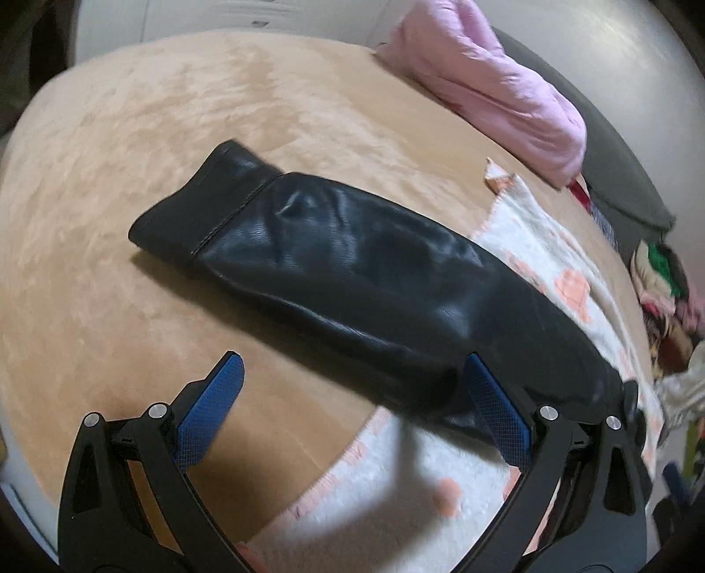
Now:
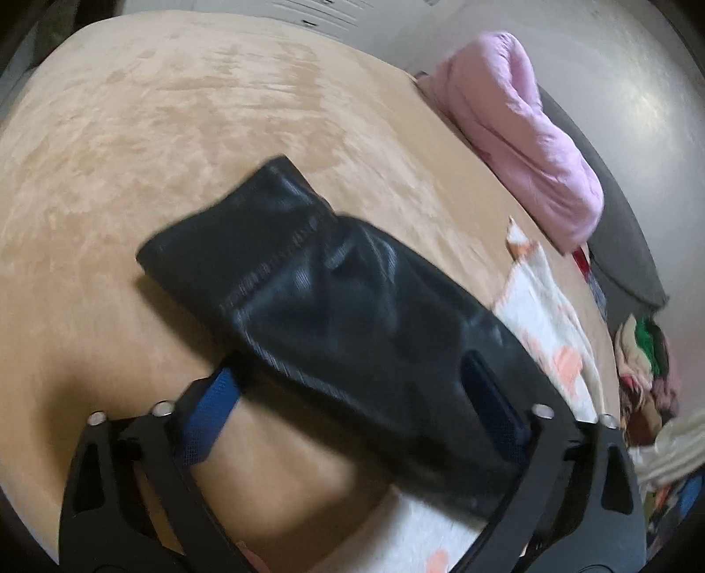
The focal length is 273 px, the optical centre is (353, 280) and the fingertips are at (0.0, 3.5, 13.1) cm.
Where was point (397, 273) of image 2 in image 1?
[349, 210]
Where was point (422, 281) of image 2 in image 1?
[379, 216]
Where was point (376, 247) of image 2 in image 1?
[324, 193]
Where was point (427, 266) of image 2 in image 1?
[384, 203]
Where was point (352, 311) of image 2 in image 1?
[306, 244]
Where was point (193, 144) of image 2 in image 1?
[165, 153]
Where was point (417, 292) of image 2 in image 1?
[374, 225]
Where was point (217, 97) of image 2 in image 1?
[179, 111]
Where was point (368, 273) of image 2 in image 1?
[318, 214]
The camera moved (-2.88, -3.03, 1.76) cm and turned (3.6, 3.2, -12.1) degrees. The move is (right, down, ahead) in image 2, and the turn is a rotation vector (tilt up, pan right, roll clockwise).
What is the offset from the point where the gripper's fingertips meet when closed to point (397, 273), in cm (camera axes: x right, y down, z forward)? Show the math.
Match in image 1: (349, 210)
Lens distortion: small
With the camera's turn undone = (349, 210) rotated by (-3.6, -3.2, 12.1) degrees = (347, 227)
Parallax in x = 347 - 397 = -50 px
Pixels from centre = 347 - 353 = -6 px
Depth = (focal length * move right - pixels from centre * move ahead) / parallax = (273 * (-2.88) - (-6) * 1.76) / (-50) = (-786.24 - (-10.56)) / (-50) = -775.68 / (-50) = 15.5 cm
Right of the camera = (x - centre x) * depth / focal length = (397 - 353) * 15.5 / 273 = 2.5 cm
Down from the camera = (y - centre y) * depth / focal length = (273 - 280) * 15.5 / 273 = -0.4 cm
Offset = (right, down, depth) - fingertips = (2.5, -0.4, 15.5) - (0.0, 3.5, 13.1) = (2.5, -3.9, 2.4) cm
If I closed now, would that point be between the fingertips? no
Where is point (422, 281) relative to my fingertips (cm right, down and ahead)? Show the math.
Match in image 1: (379, 216)
Lens distortion: small
With the camera's turn undone = (379, 216) rotated by (-3.6, -3.2, 12.1) degrees = (374, 239)
Parallax in x = 374 - 422 = -48 px
Pixels from centre = 374 - 353 = 21 px
Depth = (focal length * move right - pixels from centre * move ahead) / parallax = (273 * (-2.88) - 21 * 1.76) / (-48) = (-786.24 - 36.96) / (-48) = -823.2 / (-48) = 17.2 cm
Right of the camera = (x - centre x) * depth / focal length = (422 - 353) * 17.2 / 273 = 4.3 cm
Down from the camera = (y - centre y) * depth / focal length = (281 - 280) * 17.2 / 273 = 0.1 cm
Offset = (right, down, depth) - fingertips = (4.3, 0.1, 17.2) - (0.0, 3.5, 13.1) = (4.3, -3.4, 4.1) cm
If I closed now, would that point be between the fingertips? no
